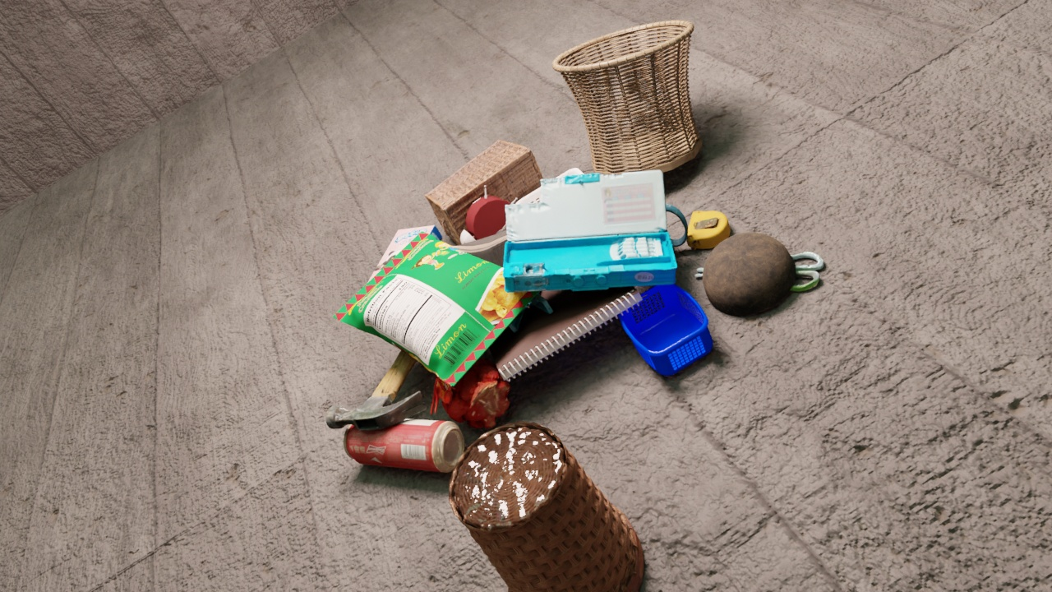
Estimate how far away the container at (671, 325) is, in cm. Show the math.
Edges: (645, 291), (691, 364)
Real size across the view ≈ 11.2 cm
Apparent size = √((691 − 645)² + (364 − 291)²) = 86 px
Focal length ≈ 750 px
Distance = focal length × real size / apparent size = 750 × 11.2 / 86 = 97.7 cm
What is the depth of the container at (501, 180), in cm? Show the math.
Edges: (438, 221), (532, 153)
Real size across the view ≈ 20.7 cm
Apparent size = √((532 − 438)² + (221 − 153)²) = 116 px
Distance = focal length × real size / apparent size = 750 × 20.7 / 116 = 133.8 cm
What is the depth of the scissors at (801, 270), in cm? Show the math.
Edges: (696, 279), (824, 261)
Real size across the view ≈ 17.5 cm
Apparent size = √((824 − 696)² + (279 − 261)²) = 129 px
Distance = focal length × real size / apparent size = 750 × 17.5 / 129 = 101.7 cm
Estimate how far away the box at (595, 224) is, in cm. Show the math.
Edges: (506, 234), (687, 227)
Real size across the view ≈ 24.8 cm
Apparent size = √((687 − 506)² + (234 − 227)²) = 181 px
Distance = focal length × real size / apparent size = 750 × 24.8 / 181 = 102.8 cm
